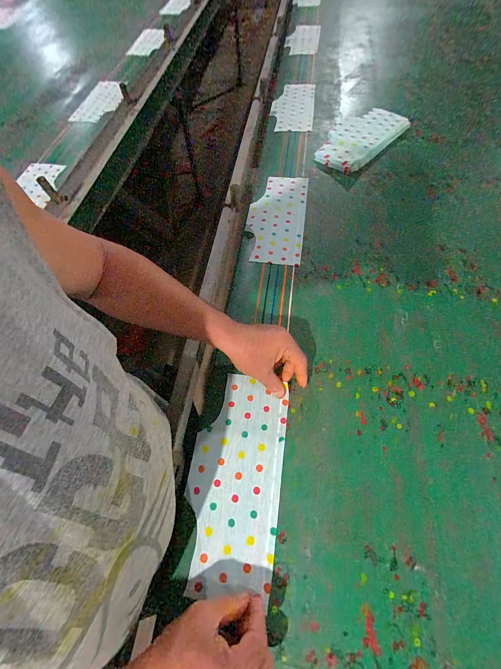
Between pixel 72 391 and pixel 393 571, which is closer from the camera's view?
pixel 72 391

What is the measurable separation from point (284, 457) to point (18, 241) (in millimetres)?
396

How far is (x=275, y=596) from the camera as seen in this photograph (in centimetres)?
33.4

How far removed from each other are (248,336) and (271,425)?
0.476 feet

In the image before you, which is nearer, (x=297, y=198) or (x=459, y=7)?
(x=297, y=198)

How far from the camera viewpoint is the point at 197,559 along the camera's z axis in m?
0.353

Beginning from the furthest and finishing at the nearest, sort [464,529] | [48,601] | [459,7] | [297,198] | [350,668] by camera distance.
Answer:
[459,7], [297,198], [464,529], [350,668], [48,601]

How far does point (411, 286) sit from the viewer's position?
525 millimetres

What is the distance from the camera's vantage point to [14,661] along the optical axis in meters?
0.185

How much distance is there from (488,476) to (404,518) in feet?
0.457

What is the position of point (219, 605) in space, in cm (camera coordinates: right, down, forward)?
(-3.4, 30.0, 30.5)

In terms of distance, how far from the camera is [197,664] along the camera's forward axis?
257 mm

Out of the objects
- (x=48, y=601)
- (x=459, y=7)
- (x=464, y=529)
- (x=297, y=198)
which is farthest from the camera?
(x=459, y=7)

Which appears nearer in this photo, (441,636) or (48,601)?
(48,601)

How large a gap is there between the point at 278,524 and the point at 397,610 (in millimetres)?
160

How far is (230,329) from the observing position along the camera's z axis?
0.398 m

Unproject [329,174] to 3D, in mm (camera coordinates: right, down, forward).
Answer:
(218, -442, 727)

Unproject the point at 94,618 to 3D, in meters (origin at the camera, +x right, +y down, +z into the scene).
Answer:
(-0.130, 0.236, 0.229)

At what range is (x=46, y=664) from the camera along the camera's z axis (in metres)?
0.204

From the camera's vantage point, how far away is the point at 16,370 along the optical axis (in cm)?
18.5

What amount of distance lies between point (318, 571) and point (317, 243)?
1.871 feet

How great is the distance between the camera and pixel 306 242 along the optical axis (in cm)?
60.7

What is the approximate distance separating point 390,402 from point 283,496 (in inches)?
8.56
